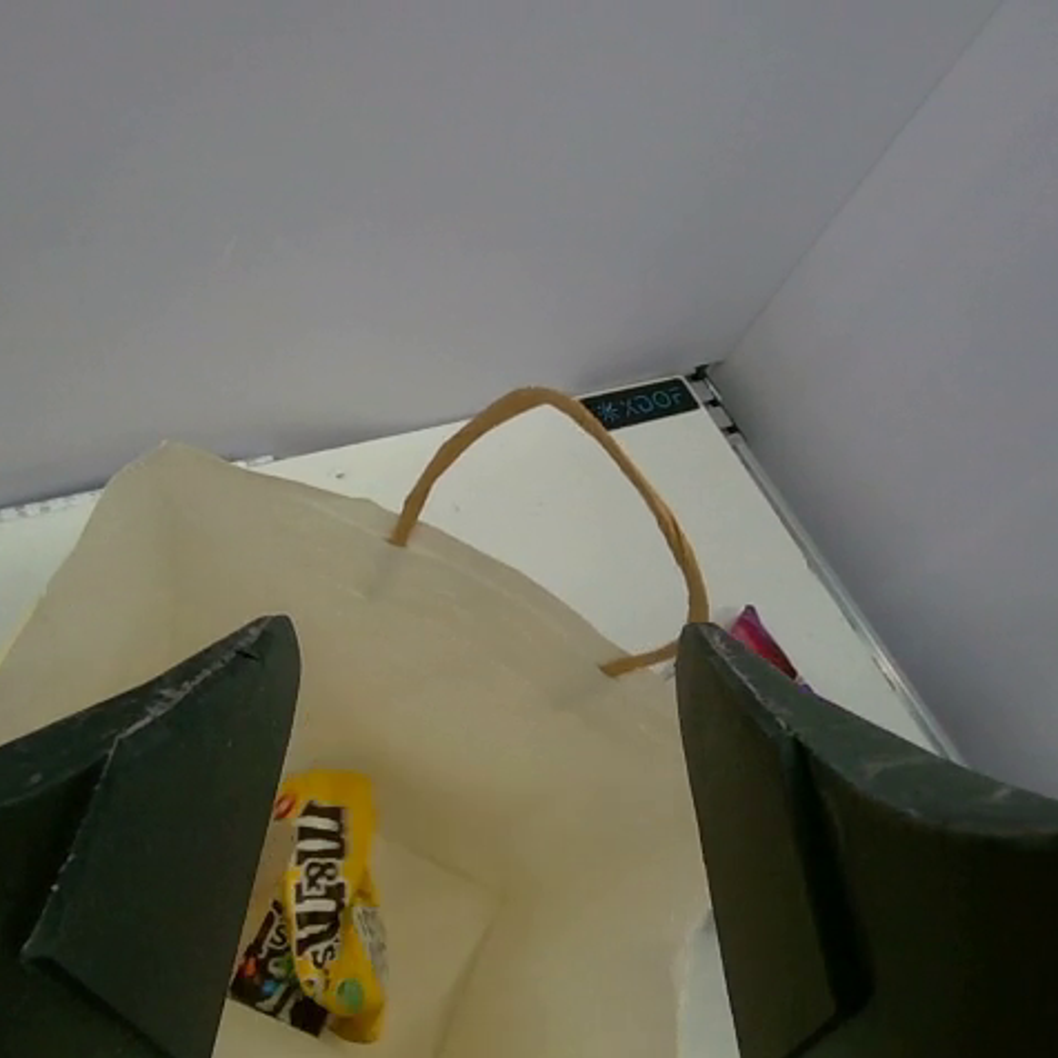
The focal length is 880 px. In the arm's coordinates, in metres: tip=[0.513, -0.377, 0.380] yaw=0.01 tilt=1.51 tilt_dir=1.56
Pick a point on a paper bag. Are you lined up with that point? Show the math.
Paper bag: pixel (539, 865)
Spot straight below the gripper: (272, 955)
Gap right in the image ≈ 0.106 m
Gap up in the image ≈ 0.037 m
Image right, in the arm's axes = (cos(yaw), sin(yaw)) = (cos(0.01), sin(0.01)) = (1.000, 0.010)
Image up, in the arm's axes = (-sin(yaw), cos(yaw)) = (-0.010, 1.000)
Move = gap right × image right + gap up × image up = 0.106 × (1.000, 0.010) + 0.037 × (-0.010, 1.000) = (0.106, 0.038) m
Goal = tip + move = (0.513, -0.377) + (0.106, 0.038) = (0.619, -0.339) m
Length of the move = √(0.106² + 0.038²) = 0.113 m
Lined up (within 0.02 m)? 0.113 ≥ 0.02, so no
